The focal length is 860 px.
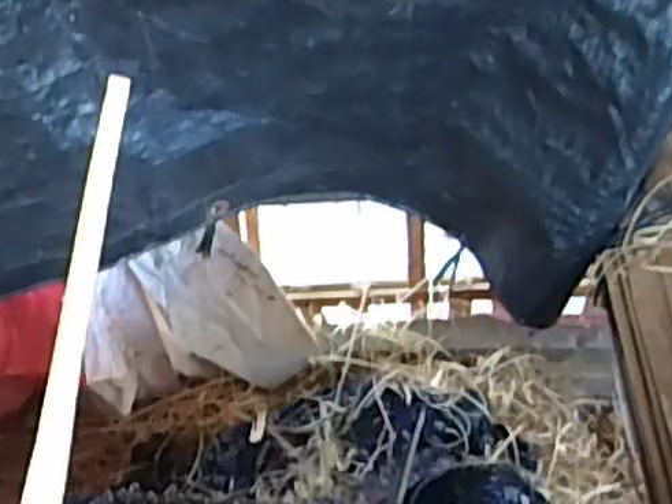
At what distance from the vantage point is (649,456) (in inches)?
26.60

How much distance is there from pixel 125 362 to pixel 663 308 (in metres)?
0.724

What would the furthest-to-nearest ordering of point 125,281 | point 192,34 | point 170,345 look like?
point 170,345 > point 125,281 > point 192,34

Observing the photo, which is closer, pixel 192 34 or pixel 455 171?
pixel 192 34

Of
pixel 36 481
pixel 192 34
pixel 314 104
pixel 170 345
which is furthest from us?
pixel 170 345

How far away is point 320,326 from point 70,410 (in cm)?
91.0

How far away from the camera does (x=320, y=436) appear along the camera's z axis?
1.175 m

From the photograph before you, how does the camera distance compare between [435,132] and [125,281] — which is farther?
[125,281]

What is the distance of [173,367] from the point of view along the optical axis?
1.282 m

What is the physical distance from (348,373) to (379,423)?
0.452ft

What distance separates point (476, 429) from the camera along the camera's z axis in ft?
3.826

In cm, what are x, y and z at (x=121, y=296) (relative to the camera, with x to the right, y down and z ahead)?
(-27.9, 5.8, 110.8)

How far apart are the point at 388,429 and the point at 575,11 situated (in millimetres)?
609

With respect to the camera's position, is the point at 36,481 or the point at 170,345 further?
the point at 170,345

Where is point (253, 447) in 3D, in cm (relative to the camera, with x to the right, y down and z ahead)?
(-11.3, 26.9, 118.3)

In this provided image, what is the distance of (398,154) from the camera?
0.911 m

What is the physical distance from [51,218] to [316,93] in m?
0.297

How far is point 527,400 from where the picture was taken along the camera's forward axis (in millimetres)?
1268

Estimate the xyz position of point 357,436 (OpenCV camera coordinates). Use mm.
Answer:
(29, 244, 1146)

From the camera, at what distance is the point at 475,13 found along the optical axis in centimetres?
75.5

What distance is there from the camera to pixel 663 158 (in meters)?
0.777

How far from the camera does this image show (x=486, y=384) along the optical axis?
1.255 m

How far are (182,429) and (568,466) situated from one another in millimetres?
550
